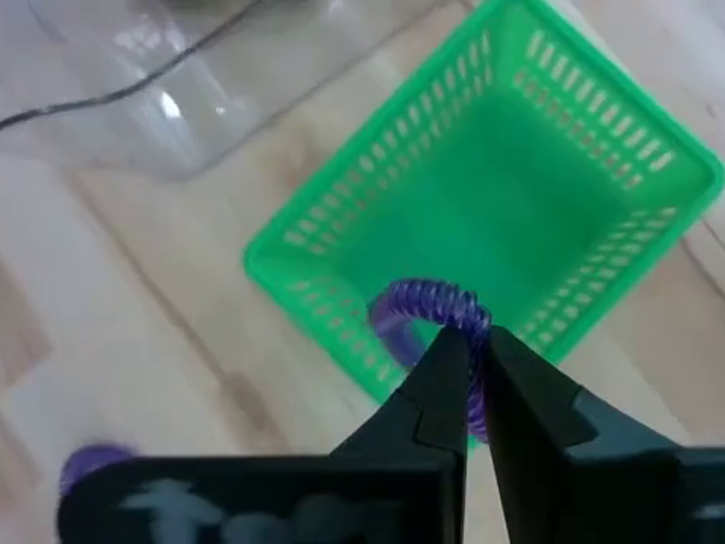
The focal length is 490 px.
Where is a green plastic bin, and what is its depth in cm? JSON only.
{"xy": [520, 182], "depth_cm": 23.9}
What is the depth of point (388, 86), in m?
0.246
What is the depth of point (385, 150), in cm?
20.6
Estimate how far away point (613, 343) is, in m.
0.235
